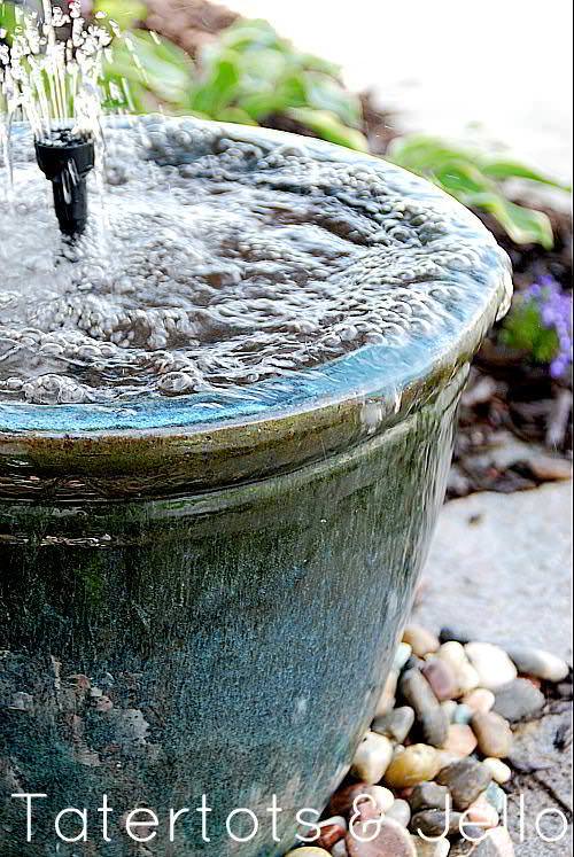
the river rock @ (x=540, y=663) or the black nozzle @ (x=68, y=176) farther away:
river rock
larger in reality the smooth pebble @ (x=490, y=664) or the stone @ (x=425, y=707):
stone
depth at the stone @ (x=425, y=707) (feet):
5
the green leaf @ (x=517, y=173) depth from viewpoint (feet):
7
